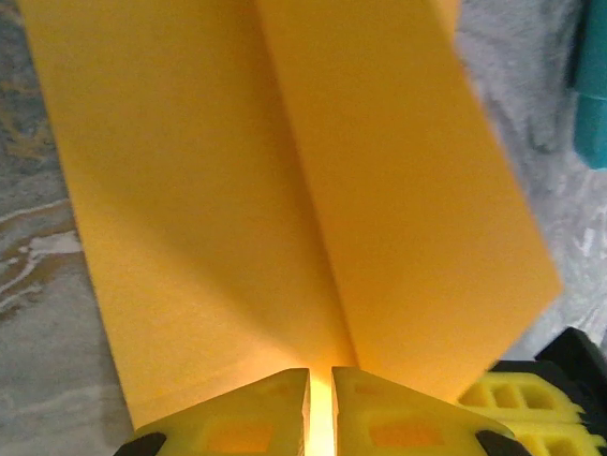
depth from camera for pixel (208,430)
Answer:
The distance from the camera to pixel (208,430) is 6.7 cm.
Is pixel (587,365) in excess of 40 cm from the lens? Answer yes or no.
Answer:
no
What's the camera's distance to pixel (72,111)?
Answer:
Pixel (72,111) is at a depth of 6.2 cm.
